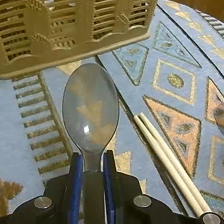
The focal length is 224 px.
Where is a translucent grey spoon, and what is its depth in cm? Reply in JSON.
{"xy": [90, 111], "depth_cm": 12.9}
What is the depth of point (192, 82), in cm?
22.6
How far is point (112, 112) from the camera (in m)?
0.131
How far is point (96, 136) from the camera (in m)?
0.125
